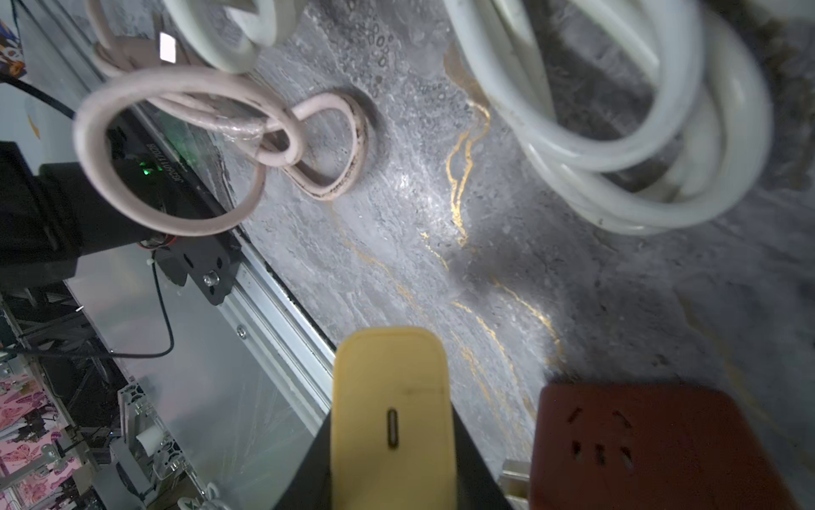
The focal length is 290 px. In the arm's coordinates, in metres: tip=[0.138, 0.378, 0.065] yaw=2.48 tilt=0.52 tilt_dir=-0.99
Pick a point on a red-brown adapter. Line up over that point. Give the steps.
Red-brown adapter: at (653, 446)
Going straight down, the gripper lands at: (453, 327)
Error right in the picture ≈ 0.073 m
Error up in the picture ≈ -0.003 m
Picture right, in the arm's axes = (cos(yaw), sin(yaw)) = (cos(2.48), sin(2.48)) = (-0.789, 0.614)
Picture up, in the arm's axes = (-sin(yaw), cos(yaw)) = (-0.614, -0.789)
Move = error right × picture right + error up × picture up = 0.073 × (-0.789, 0.614) + (-0.003) × (-0.614, -0.789) = (-0.056, 0.047) m
Goal = tip + move = (0.138, 0.378) + (-0.056, 0.047) = (0.082, 0.425) m
Distance to move = √((-0.056)² + 0.047²) = 0.073 m
Lined up already (within 0.02 m)? 0.073 ≥ 0.02, so no
